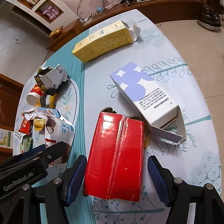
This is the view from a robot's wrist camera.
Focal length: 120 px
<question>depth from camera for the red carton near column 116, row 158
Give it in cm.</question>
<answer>10.9</answer>
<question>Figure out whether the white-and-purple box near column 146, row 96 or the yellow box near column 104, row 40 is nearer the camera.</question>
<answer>white-and-purple box</answer>
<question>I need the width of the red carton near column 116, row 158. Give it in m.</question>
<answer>0.054</answer>
